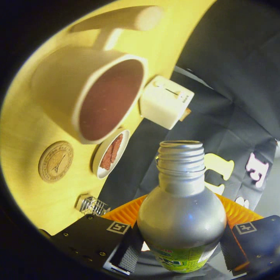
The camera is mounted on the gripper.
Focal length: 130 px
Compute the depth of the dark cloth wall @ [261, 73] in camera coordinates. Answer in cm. 41.0 centimeters
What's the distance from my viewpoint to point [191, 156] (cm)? 7.1 centimeters
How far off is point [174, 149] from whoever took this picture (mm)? 73 millimeters
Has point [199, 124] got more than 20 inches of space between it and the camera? yep
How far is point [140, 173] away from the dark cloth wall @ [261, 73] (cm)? 103.8 centimeters
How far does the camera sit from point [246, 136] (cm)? 77.6 centimeters
